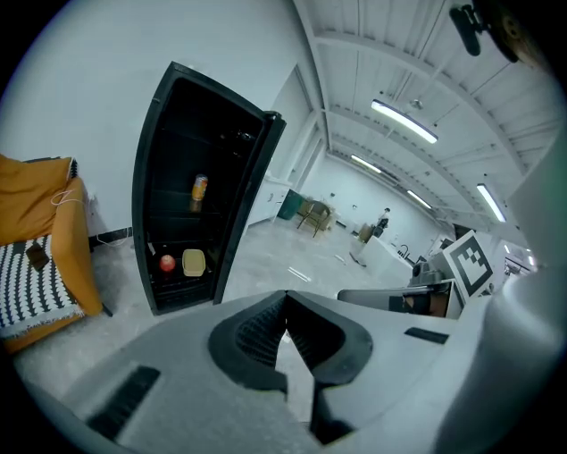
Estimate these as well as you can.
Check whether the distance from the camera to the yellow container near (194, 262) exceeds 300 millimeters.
Yes
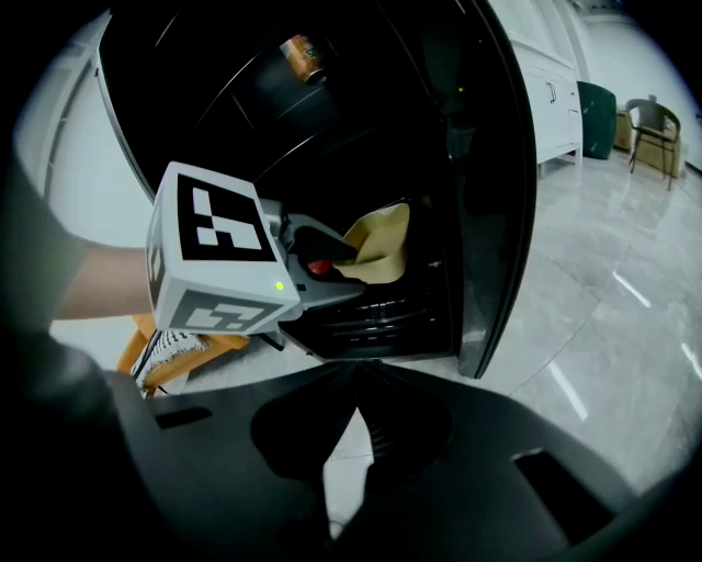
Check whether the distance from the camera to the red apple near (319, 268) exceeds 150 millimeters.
Yes
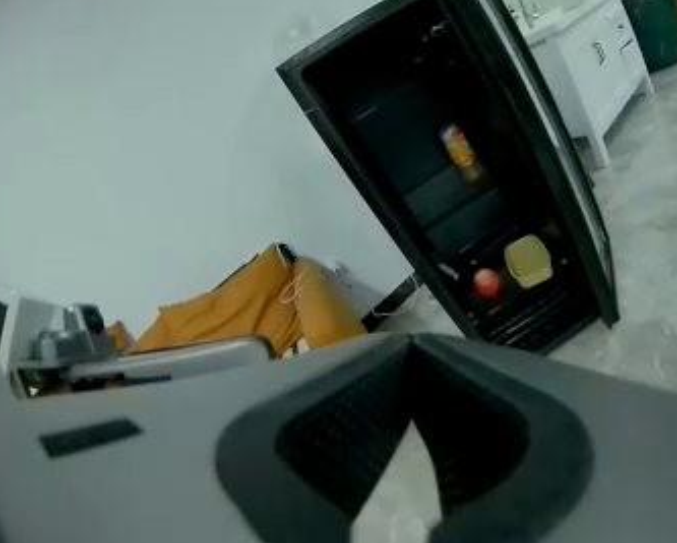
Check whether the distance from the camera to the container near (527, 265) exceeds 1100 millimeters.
No
